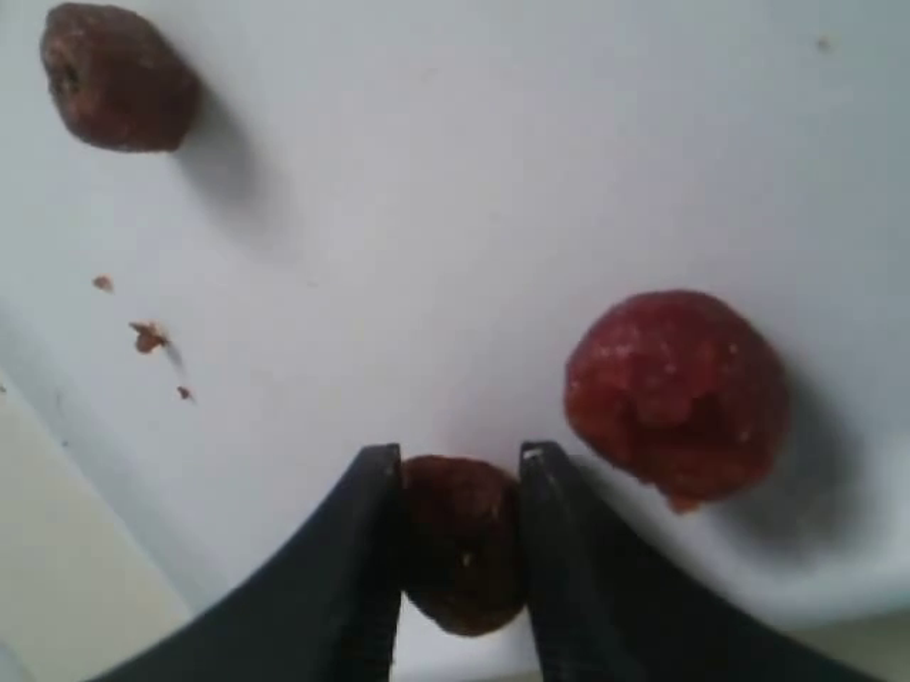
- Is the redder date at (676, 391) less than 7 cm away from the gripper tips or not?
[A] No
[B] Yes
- B
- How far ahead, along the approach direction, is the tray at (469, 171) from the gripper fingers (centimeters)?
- 1.1 cm
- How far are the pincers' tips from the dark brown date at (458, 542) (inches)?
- 0.6 in
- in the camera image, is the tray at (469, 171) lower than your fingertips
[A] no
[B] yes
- A
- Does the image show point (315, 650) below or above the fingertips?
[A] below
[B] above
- A
